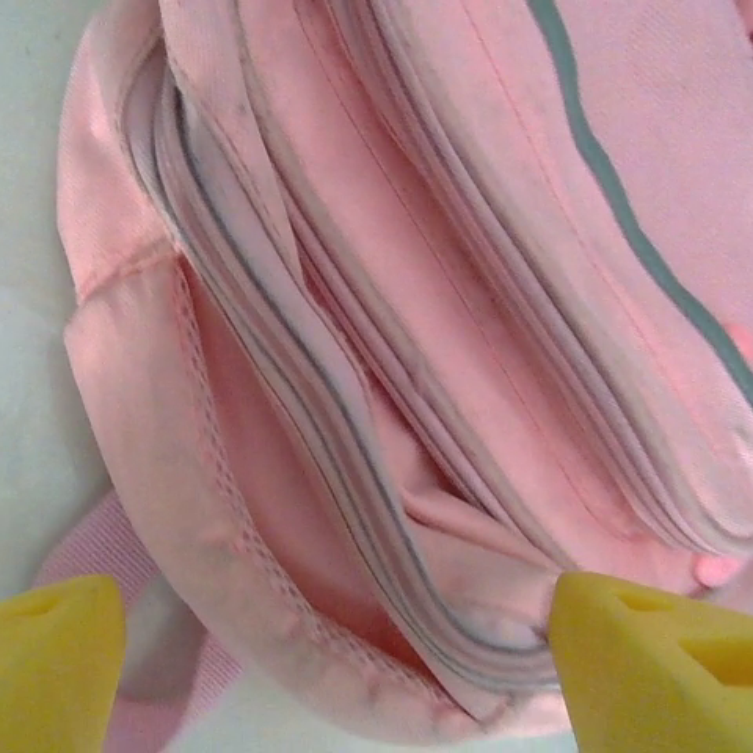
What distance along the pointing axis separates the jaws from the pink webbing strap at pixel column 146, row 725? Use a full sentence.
The gripper's remaining advance to be level with the pink webbing strap at pixel column 146, row 725 is 3.4 cm.
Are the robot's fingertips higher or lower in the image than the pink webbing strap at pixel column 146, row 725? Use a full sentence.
In the image, the robot's fingertips appear higher than the pink webbing strap at pixel column 146, row 725.
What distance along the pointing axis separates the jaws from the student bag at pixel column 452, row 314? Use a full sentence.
The gripper's remaining advance to be level with the student bag at pixel column 452, row 314 is 6.5 cm.
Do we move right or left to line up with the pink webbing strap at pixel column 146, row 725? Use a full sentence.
Horizontally, the pink webbing strap at pixel column 146, row 725 is offset from the gripper to the left.
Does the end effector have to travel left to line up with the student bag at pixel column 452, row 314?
Nope.
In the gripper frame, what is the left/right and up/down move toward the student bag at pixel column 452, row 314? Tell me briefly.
Move 2.7 cm to the right and 2.3 cm up.
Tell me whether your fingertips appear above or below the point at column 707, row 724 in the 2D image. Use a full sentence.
In the 2D image, the fingertips are above the point at column 707, row 724.
